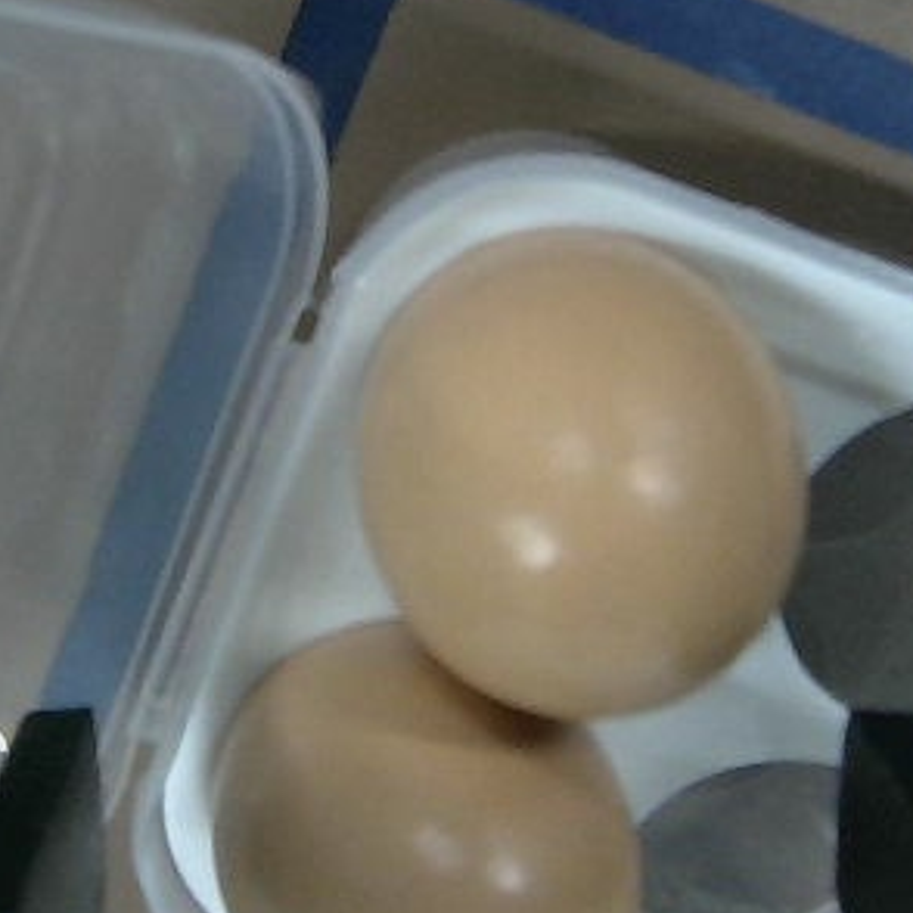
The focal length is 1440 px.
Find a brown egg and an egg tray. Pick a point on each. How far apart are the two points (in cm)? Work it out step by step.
Brown egg: pixel (426, 852), depth: about 13.2 cm
Egg tray: pixel (867, 340), depth: about 14.2 cm
Gap in the image plane: about 6.4 cm
Depth gap = 14.2 - 13.2 = 1.0 cm
Distance = sqrt(gap in the image plane^2 + depth gap^2) = sqrt(6.4^2 + 1.0^2) = 6.5 cm
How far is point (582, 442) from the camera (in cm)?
12.3
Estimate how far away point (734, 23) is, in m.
0.167
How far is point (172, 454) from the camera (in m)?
0.182
